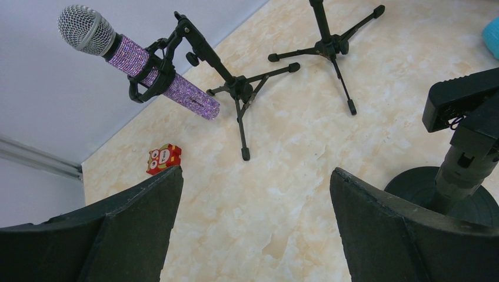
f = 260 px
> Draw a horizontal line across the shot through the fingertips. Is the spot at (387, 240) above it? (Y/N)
N.
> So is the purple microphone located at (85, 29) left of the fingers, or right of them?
I'm going with left.
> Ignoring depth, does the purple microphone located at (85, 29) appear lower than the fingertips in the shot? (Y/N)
N.
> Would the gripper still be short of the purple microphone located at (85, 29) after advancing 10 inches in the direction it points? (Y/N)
N.
